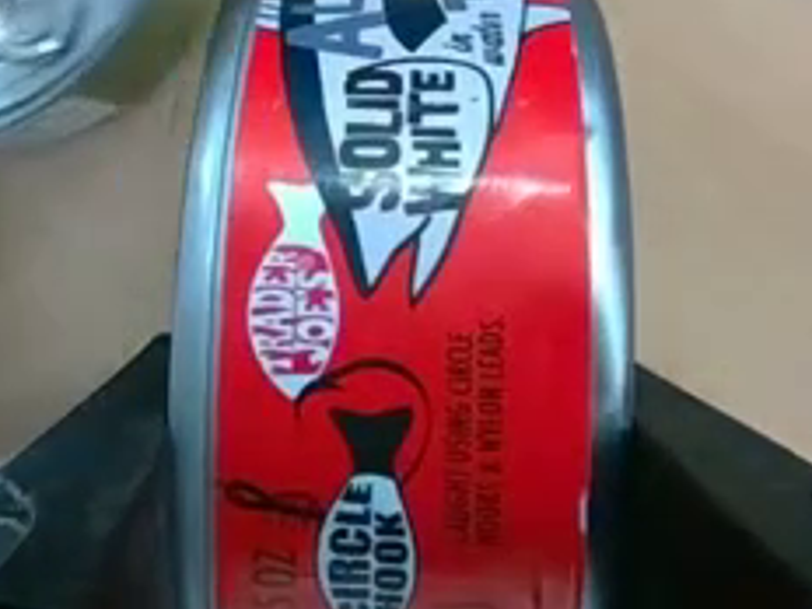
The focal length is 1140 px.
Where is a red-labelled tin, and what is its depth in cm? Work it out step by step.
Location: (393, 383)
Edges: (169, 388), (628, 388)
Apparent span = 628 - 169 = 459 px
Physical span: about 3.3 cm
Distance from the camera = focal length * physical span / apparent span = 1140 * 3.3 / 459 = 8.2 cm
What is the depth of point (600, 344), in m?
0.082
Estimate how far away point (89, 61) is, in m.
0.149
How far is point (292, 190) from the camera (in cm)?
8.5
